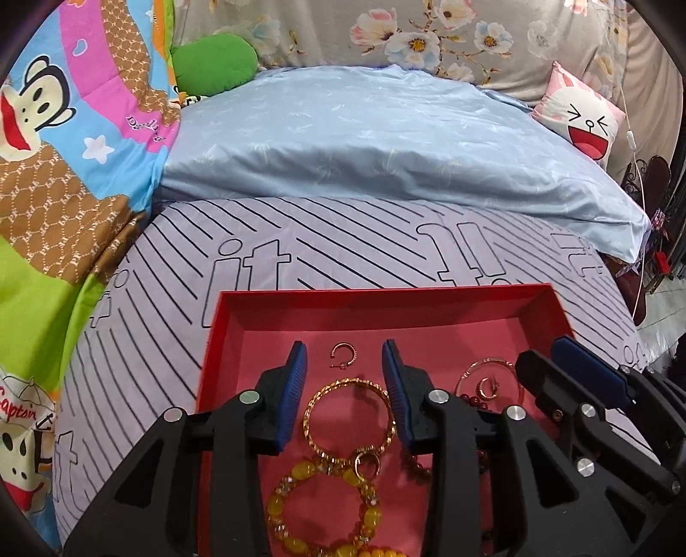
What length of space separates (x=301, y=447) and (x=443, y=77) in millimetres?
1235

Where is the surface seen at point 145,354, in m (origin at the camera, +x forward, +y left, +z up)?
(0.171, 0.167, -0.064)

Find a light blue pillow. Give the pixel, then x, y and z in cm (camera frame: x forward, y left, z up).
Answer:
(386, 142), at (33.6, -6.2, 19.4)

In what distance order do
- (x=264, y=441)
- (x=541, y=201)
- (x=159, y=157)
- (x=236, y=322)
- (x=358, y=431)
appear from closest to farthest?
1. (x=264, y=441)
2. (x=358, y=431)
3. (x=236, y=322)
4. (x=159, y=157)
5. (x=541, y=201)

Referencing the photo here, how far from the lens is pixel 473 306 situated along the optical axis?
17.4 centimetres

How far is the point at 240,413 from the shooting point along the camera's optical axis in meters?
0.067

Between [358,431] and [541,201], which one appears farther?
[541,201]

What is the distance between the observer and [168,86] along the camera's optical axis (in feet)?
1.424

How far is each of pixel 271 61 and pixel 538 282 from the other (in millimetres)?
1127

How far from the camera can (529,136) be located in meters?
0.486

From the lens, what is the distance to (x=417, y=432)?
6.5cm

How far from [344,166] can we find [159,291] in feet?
0.901

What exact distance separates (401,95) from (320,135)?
15.43 inches

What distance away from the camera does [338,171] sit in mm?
341

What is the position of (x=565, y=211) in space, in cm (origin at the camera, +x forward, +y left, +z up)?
(34.8, -41.3, 12.4)

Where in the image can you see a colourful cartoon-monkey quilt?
[64,150]

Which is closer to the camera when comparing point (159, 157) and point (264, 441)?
point (264, 441)

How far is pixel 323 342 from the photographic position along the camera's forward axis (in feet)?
0.607

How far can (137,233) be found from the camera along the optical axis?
0.971ft
